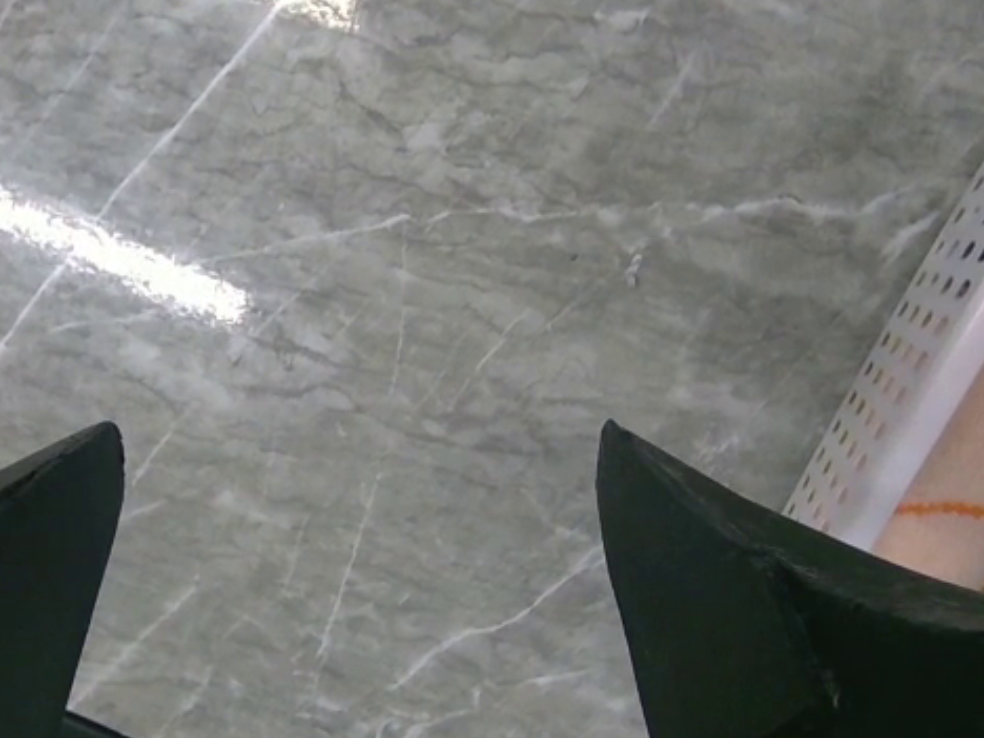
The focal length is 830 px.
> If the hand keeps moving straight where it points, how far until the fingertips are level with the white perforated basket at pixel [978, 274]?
7.1 cm more.
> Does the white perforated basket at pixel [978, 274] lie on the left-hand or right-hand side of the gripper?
From what I can see, right.
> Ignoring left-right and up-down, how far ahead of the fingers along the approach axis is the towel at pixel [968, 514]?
Approx. 3.6 cm.
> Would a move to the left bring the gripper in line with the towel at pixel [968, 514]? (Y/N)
N
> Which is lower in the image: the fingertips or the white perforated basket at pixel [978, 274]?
In the image, the fingertips appear lower than the white perforated basket at pixel [978, 274].
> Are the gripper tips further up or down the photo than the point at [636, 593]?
The gripper tips are further up in the photo.
